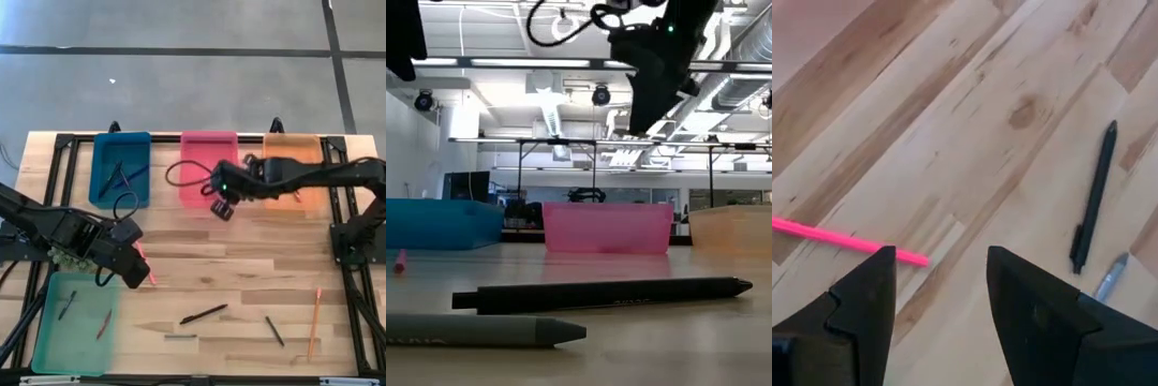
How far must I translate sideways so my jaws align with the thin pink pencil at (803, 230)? Left by 9.0 centimetres
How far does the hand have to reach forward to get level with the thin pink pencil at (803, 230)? 13.6 centimetres
